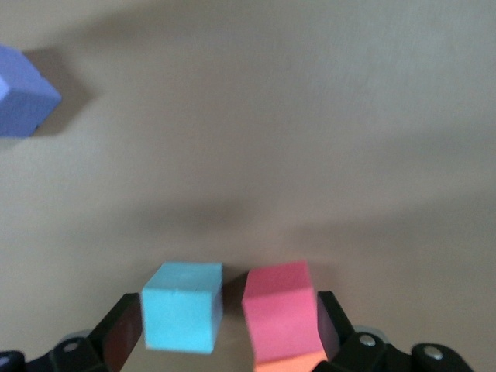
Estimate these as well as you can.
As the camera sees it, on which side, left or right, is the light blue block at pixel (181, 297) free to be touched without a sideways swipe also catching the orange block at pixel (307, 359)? Left
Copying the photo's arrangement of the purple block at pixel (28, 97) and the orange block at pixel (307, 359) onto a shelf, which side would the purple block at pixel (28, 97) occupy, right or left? Left
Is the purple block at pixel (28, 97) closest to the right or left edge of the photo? Left
